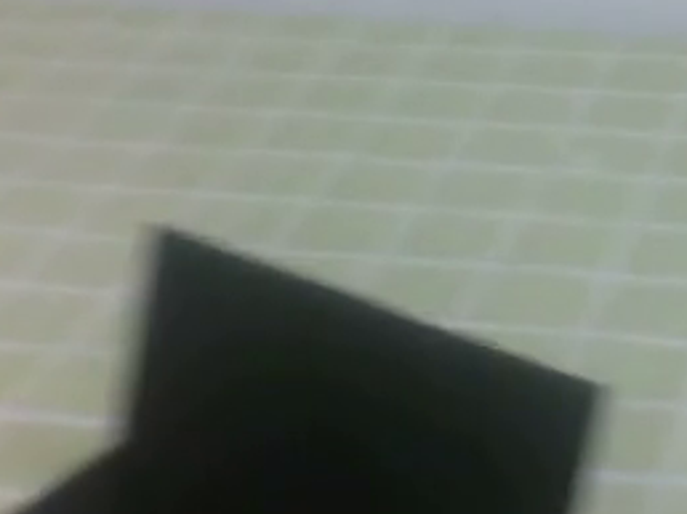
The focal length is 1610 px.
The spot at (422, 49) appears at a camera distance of 86.1 centimeters.
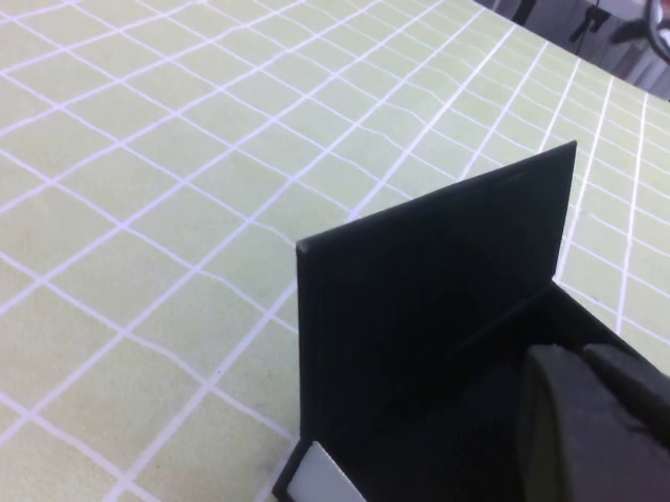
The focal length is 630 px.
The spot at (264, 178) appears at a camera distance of 34.5 centimeters.
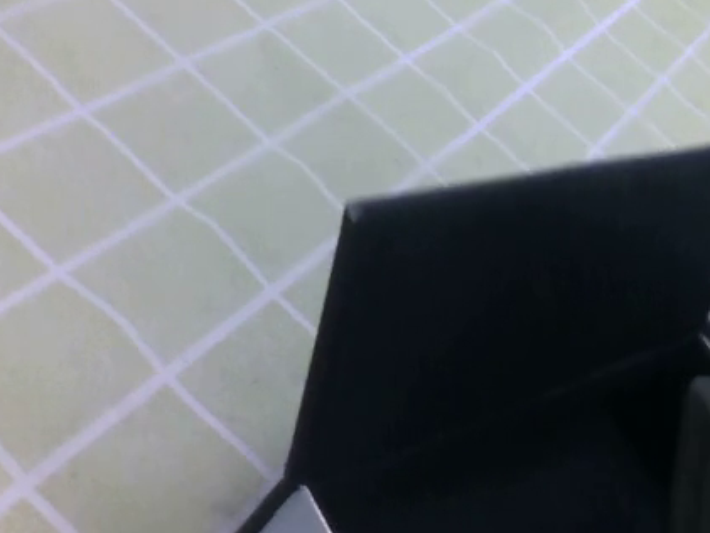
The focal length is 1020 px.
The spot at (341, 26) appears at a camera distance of 39.4 centimeters.
